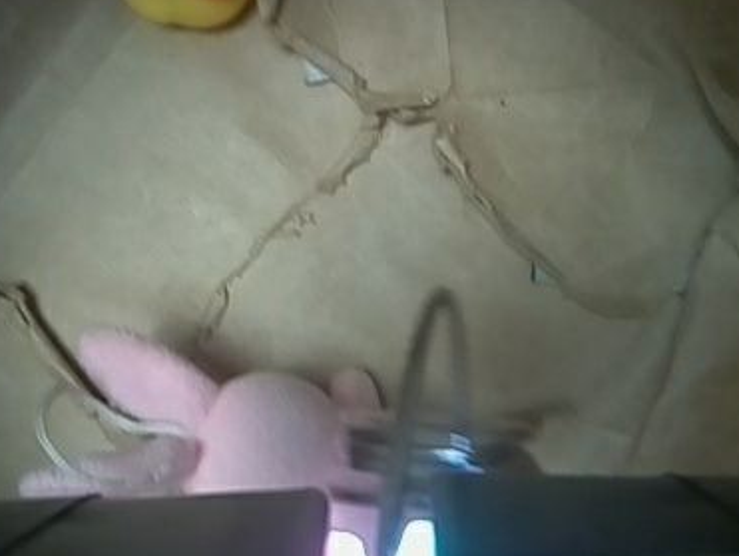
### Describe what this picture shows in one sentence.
A pink plush toy with long ears lies on wrinkled brown paper beside a blurry shiny object and a thin grey loop, with dark gripper jaws along the bottom and part of a yellow object at the top.

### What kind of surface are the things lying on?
Creased brown paper

### I'd like the distance from the camera to the spot at (295, 266). Measure in cm.
The spot at (295, 266) is at a depth of 17.2 centimeters.

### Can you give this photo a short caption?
Pink plush toy near a gripper

